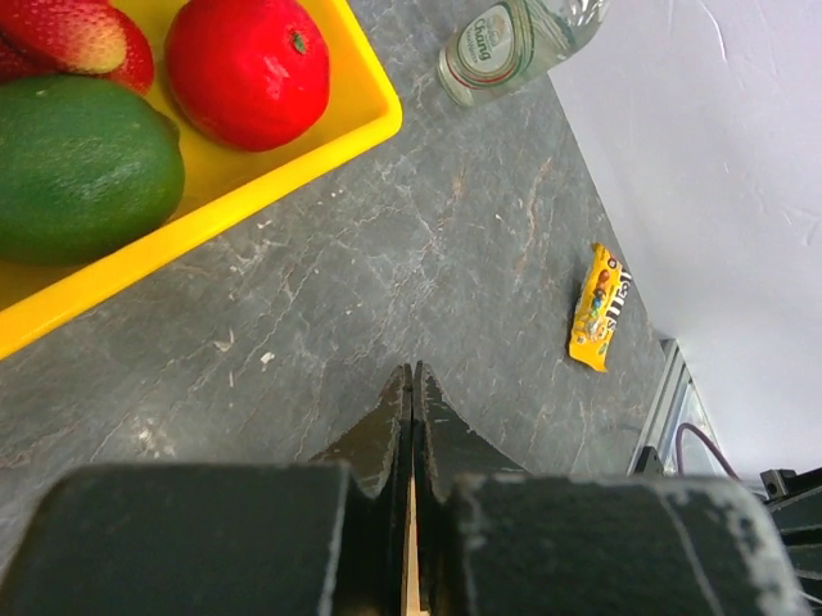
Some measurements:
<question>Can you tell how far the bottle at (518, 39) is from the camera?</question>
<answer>About 37.6 cm.</answer>
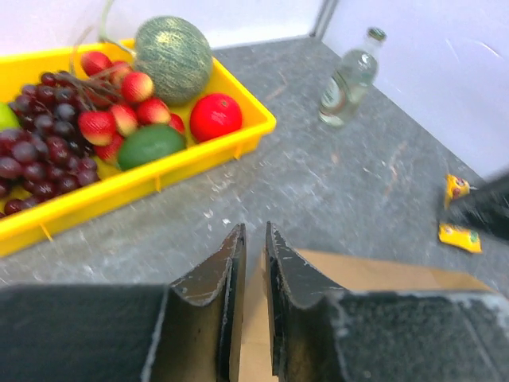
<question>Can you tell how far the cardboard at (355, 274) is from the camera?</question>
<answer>About 29.0 cm.</answer>
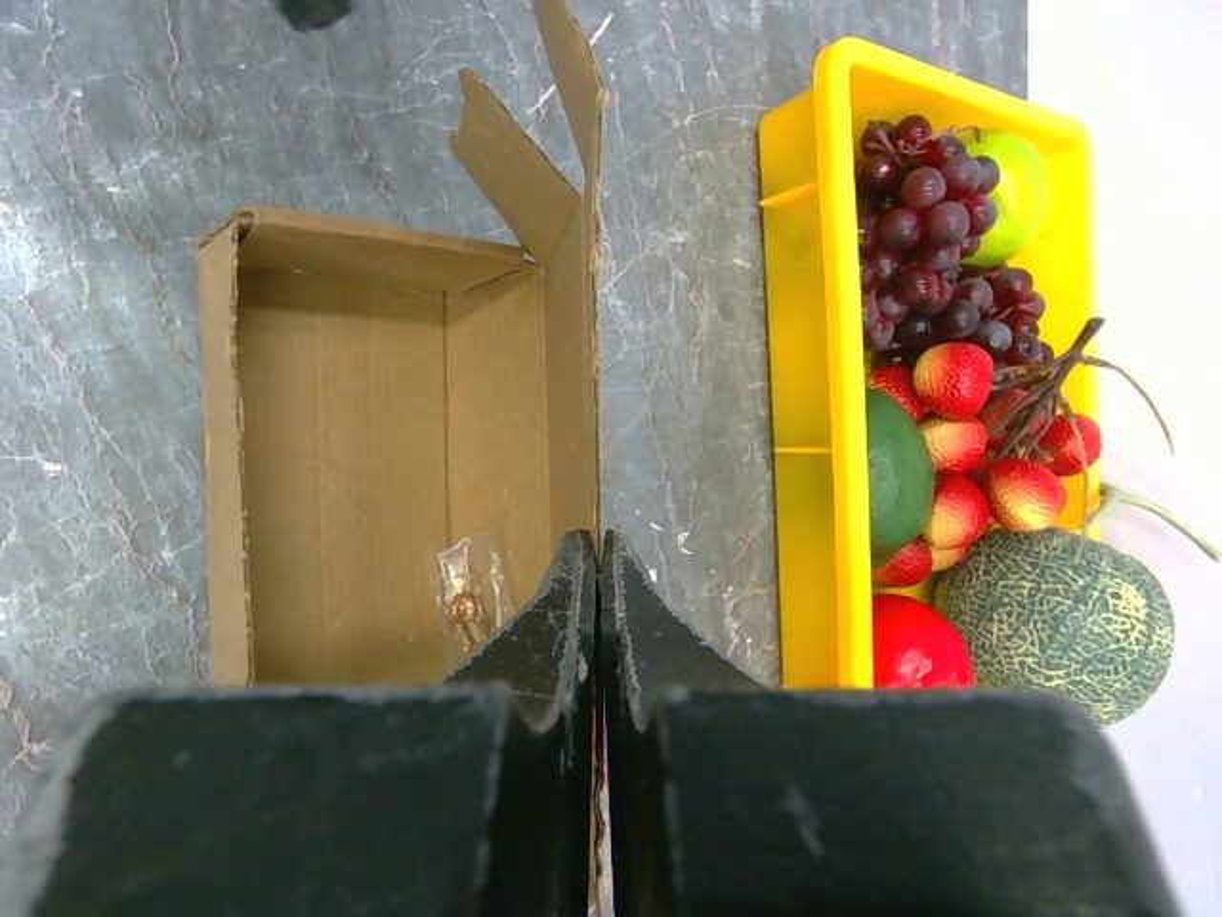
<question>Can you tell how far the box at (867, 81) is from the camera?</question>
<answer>About 34.9 cm.</answer>
